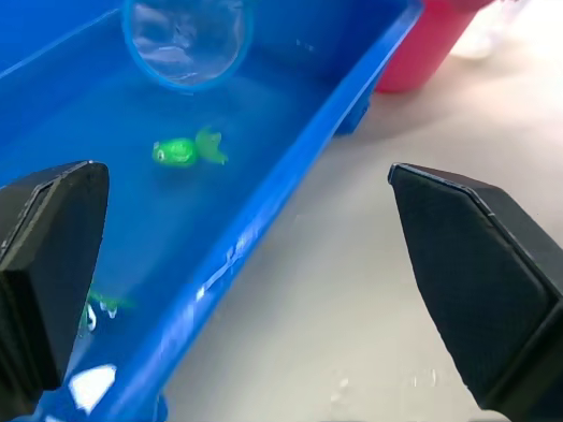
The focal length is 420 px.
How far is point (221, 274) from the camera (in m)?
0.120
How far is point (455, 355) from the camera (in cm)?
7.6
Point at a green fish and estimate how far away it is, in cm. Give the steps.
Position in the image: (178, 151)
Edge pixels: (153, 151), (218, 145)
Size in the image = sqrt((218 - 153)^2 + (151 - 145)^2) = 65 px
Real size ≈ 3.6 cm
Depth = focal length * real size / size in the image = 420 * 3.6 / 65 = 23.3 cm
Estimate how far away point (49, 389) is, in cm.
6.9
